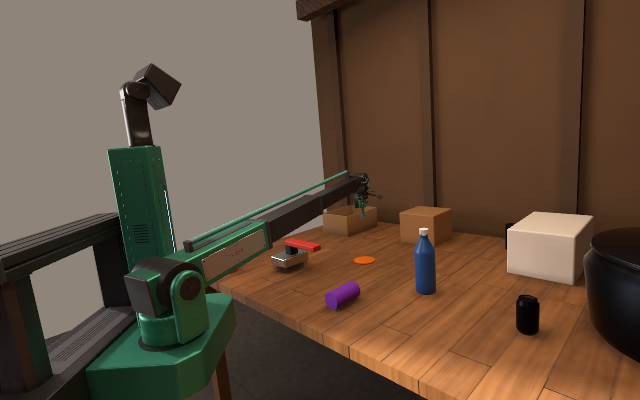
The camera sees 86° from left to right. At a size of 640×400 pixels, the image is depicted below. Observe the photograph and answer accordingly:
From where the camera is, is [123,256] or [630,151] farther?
[630,151]

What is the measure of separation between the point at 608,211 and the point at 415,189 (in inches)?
40.22

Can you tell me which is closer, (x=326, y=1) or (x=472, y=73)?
(x=472, y=73)

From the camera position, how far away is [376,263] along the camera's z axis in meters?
1.752

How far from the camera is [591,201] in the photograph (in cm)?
167.1

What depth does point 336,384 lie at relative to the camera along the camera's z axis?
2160 mm

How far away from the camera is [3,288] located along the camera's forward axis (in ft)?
2.054

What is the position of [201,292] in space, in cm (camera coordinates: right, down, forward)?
(-27.8, 21.7, 81.2)

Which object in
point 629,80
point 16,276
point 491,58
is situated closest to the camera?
point 16,276

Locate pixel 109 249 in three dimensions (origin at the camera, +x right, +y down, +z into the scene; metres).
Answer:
(-0.594, 0.140, 0.976)

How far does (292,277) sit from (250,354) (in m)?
1.234

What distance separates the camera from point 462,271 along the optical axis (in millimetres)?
1561

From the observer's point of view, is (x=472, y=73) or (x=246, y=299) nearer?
(x=246, y=299)

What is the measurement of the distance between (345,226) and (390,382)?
0.999 m

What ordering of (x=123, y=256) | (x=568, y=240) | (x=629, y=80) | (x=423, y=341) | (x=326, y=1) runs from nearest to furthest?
(x=123, y=256) → (x=423, y=341) → (x=568, y=240) → (x=629, y=80) → (x=326, y=1)

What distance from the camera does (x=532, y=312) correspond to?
3.357 feet

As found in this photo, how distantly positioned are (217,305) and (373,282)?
75.9 cm

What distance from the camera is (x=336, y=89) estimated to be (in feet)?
8.694

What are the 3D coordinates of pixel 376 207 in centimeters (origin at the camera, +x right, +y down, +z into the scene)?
(40.1, 5.3, 245.3)

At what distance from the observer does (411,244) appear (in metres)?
2.005

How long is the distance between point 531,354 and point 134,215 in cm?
115.8

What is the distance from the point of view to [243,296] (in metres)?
1.513

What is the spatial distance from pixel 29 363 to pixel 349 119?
234.3cm
